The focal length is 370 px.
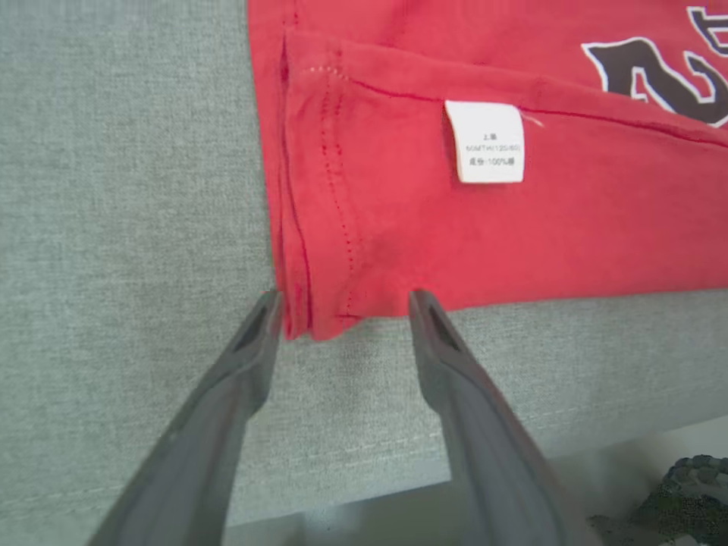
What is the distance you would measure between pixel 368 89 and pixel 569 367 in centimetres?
12.9

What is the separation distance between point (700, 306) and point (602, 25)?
13.2 cm

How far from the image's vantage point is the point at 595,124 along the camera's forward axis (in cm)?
15.0

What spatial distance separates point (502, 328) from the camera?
142mm

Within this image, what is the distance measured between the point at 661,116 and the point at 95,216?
0.218 m

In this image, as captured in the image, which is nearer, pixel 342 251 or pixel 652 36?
pixel 342 251

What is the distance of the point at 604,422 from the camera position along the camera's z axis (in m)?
0.155

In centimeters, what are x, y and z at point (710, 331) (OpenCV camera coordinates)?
(15.4, 2.6, 16.8)

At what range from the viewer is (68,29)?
0.110m

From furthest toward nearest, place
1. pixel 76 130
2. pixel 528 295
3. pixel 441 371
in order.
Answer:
pixel 528 295 > pixel 76 130 > pixel 441 371

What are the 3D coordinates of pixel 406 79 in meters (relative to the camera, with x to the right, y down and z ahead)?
(0.015, -0.067, 0.126)

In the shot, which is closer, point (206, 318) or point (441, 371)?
point (441, 371)

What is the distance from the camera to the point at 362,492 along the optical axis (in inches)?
5.07

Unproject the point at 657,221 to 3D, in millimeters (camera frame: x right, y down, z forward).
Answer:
(119, -21, 153)

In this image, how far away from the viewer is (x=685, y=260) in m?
0.157

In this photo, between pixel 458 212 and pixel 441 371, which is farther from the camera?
pixel 458 212

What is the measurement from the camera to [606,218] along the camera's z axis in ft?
0.482

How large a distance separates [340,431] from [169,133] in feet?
0.368

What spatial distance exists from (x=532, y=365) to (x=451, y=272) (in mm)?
52

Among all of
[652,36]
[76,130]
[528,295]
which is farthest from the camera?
[652,36]

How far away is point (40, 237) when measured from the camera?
98 millimetres

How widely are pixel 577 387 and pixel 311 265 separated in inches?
4.60

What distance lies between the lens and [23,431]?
97 mm
